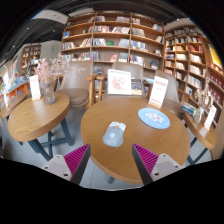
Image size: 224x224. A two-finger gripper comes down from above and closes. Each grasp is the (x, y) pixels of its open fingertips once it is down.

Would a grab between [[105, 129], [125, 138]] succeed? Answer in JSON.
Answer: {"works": true}

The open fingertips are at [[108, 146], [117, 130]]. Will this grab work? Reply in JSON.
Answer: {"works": false, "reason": "finger_hits_object"}

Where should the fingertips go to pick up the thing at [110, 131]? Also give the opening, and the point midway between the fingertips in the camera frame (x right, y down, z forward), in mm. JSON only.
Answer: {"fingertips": [[105, 129], [126, 138]], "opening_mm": 86, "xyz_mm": [13, 82, 317]}

